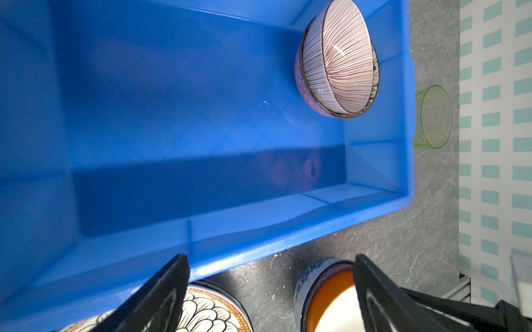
(1) Which half of the photo, left or right, would you crop off to keep the part of the blue bin located at 169,149?
Solution: right
(2) If I poke the green cup located at 429,107 on its left side, will it slide toward the centre of the photo?
Solution: no
